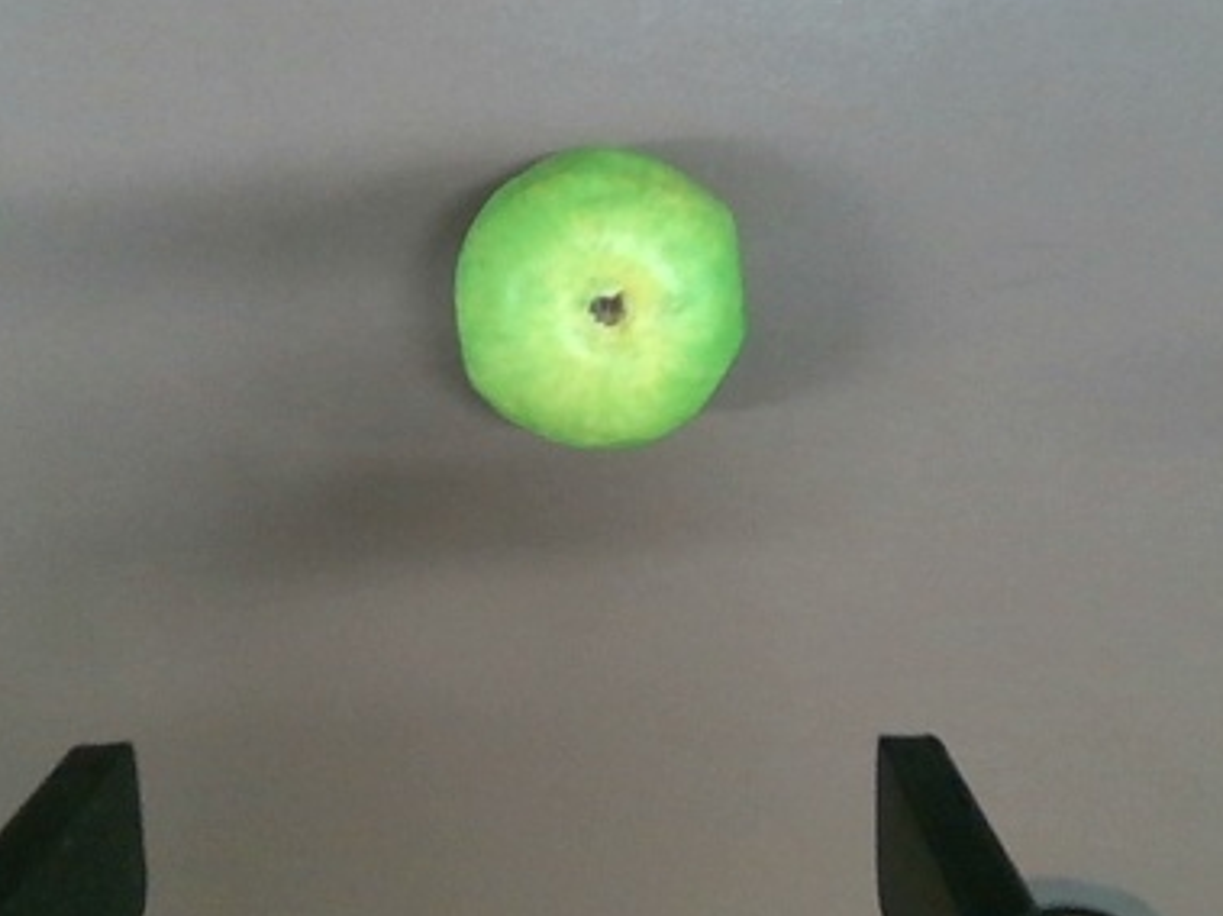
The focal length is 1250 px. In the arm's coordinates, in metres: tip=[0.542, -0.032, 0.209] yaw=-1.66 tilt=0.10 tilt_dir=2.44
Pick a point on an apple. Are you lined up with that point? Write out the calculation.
Apple: pixel (601, 256)
Spot straight below the gripper: (577, 429)
Error right in the picture ≈ 0.006 m
Error up in the picture ≈ 0.043 m
Picture right, in the arm's axes = (cos(yaw), sin(yaw)) = (cos(-1.66), sin(-1.66)) = (-0.089, -0.996)
Picture up, in the arm's axes = (-sin(yaw), cos(yaw)) = (0.996, -0.089)
Move = error right × picture right + error up × picture up = 0.006 × (-0.089, -0.996) + 0.043 × (0.996, -0.089) = (0.042, -0.010) m
Target = tip + move = (0.542, -0.032) + (0.042, -0.010) = (0.584, -0.042) m
Length of the move = √(0.042² + (-0.010)²) = 0.043 m
Lined up (within 0.02 m)? 0.043 ≥ 0.02, so no
